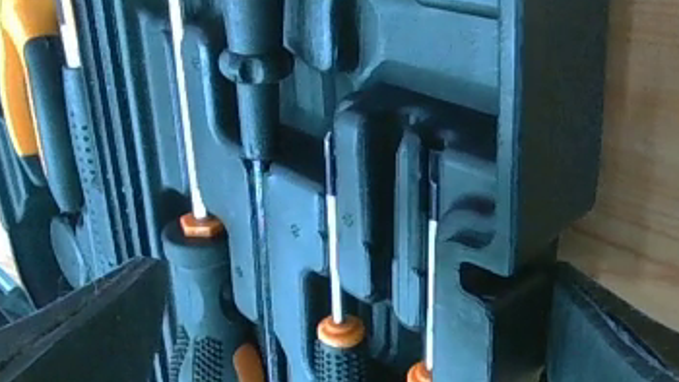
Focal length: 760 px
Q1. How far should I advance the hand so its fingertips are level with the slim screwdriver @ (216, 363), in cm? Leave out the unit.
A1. 1.4

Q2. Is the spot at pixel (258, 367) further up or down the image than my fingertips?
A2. down

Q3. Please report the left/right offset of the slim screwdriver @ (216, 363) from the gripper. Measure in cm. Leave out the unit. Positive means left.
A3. +3.9

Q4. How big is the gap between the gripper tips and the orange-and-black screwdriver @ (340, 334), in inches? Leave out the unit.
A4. 0.9

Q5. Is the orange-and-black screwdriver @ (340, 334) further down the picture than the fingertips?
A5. yes

